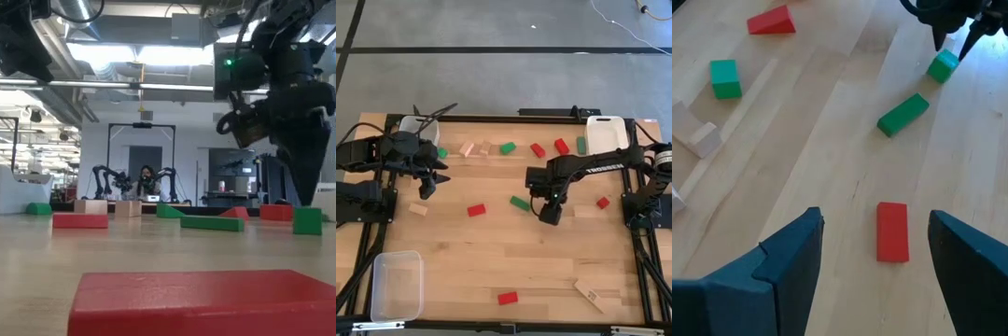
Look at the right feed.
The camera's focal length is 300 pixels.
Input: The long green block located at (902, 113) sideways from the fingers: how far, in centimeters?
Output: Right 5.7 cm
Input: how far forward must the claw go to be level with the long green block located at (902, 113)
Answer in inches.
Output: 11.7 in
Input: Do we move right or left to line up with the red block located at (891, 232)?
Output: Right
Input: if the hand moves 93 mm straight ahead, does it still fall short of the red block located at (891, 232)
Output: Yes
